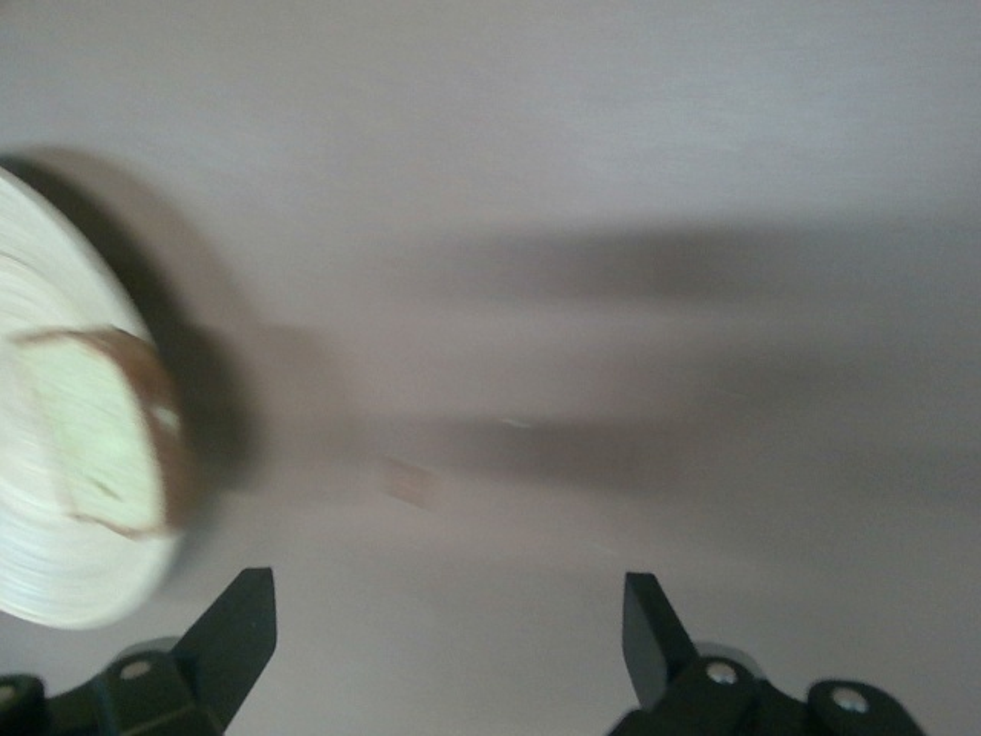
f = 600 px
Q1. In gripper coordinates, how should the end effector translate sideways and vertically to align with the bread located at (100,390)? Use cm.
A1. 18.3cm to the left and 3.5cm up.

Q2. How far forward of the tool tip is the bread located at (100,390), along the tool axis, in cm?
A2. About 13.4cm.

